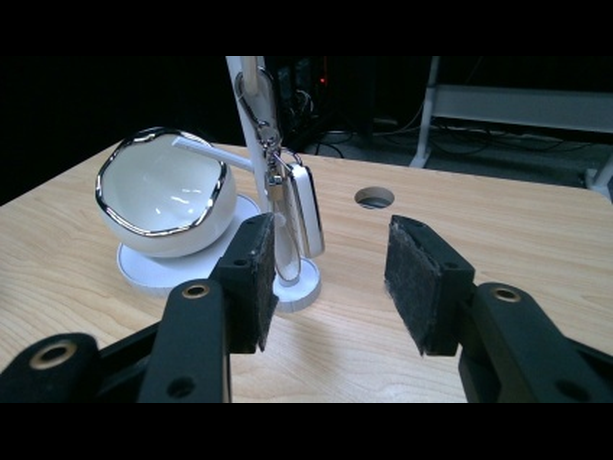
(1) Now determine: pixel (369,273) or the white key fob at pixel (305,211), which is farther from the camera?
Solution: Pixel (369,273).
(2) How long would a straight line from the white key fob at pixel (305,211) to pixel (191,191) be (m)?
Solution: 0.219 meters.
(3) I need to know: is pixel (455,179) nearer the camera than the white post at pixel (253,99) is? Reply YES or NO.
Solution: NO.
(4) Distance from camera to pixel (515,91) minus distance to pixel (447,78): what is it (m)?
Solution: -0.236 meters.
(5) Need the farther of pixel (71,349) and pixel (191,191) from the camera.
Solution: Pixel (191,191).
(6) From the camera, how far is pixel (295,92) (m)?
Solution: 1.796 meters.
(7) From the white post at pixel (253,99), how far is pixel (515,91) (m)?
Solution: 1.534 meters.
